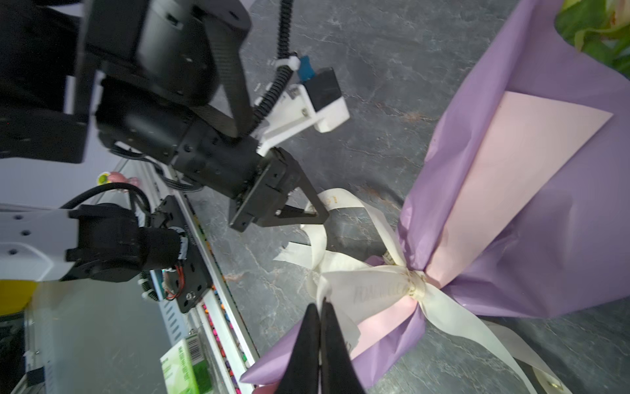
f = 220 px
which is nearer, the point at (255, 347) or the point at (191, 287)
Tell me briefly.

the point at (255, 347)

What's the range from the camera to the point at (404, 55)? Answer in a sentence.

That's 29.2 centimetres.

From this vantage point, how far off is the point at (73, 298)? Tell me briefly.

49.9 centimetres.

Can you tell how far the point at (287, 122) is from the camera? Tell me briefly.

Roughly 19.8 centimetres from the viewpoint.

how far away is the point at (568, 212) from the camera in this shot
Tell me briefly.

About 14.9 centimetres from the camera.

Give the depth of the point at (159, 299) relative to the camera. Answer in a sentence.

It's about 39.2 centimetres away.

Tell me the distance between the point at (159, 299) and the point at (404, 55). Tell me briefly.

Looks like 53.6 centimetres.

